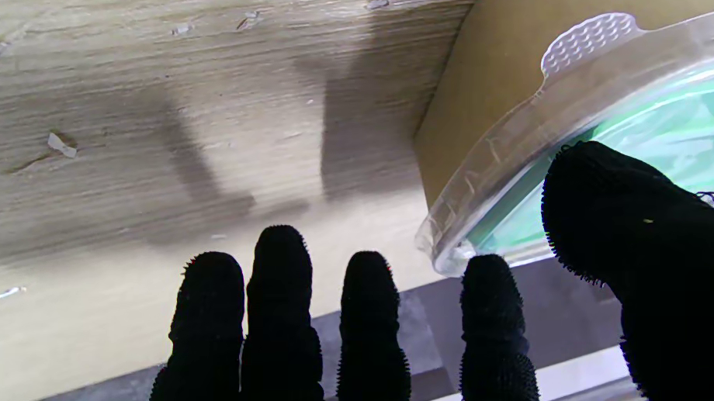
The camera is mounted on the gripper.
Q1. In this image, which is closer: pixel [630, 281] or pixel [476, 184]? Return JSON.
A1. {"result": "pixel [630, 281]"}

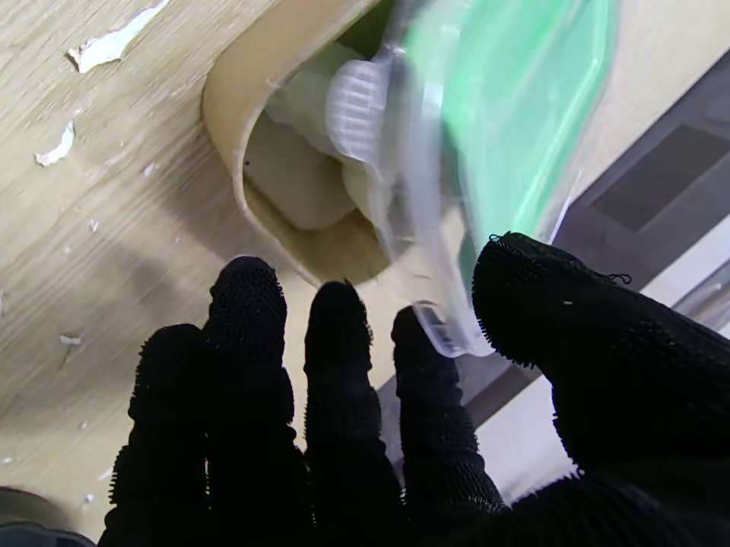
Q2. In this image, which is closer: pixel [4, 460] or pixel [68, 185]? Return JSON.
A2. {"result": "pixel [68, 185]"}

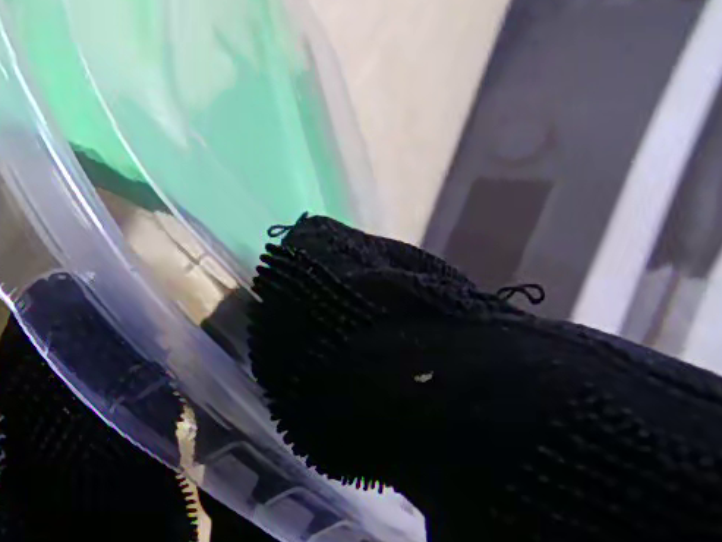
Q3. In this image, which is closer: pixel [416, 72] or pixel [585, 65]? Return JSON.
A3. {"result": "pixel [416, 72]"}

